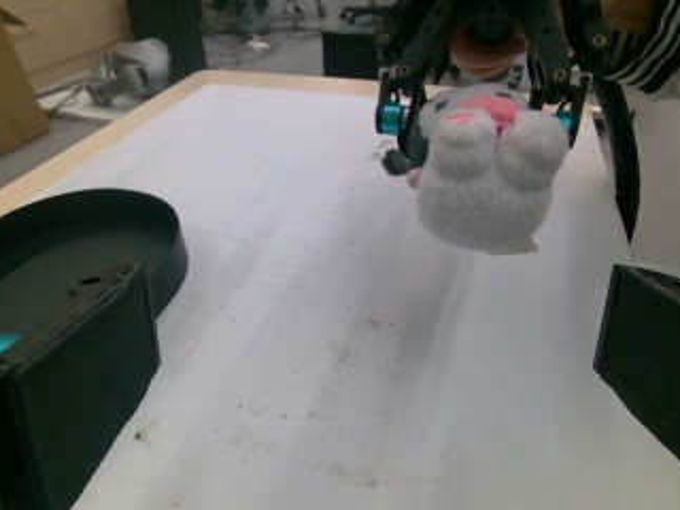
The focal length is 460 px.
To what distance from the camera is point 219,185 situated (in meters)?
0.43

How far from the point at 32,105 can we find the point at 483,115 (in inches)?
96.66

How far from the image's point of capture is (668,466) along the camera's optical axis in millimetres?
217

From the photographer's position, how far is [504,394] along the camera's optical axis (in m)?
0.25

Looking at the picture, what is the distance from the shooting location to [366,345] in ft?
0.91

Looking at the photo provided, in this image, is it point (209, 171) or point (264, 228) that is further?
point (209, 171)

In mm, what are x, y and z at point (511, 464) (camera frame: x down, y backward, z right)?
(99, -219, 81)

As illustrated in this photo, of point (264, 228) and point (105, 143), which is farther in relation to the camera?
point (105, 143)

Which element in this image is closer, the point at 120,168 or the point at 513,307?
the point at 513,307

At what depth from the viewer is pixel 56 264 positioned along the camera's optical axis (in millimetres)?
339

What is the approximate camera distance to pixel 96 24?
284.2 cm

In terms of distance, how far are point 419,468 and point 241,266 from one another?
0.609 ft

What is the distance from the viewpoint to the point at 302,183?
0.43 meters

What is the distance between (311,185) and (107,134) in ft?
1.03

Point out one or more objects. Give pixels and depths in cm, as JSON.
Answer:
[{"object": "toy", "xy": [487, 177], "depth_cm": 15.6}]

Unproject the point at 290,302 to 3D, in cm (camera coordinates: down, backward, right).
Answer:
(3.2, -30.6, -3.4)

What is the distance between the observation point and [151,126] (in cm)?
53.7

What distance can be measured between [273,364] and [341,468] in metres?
0.07
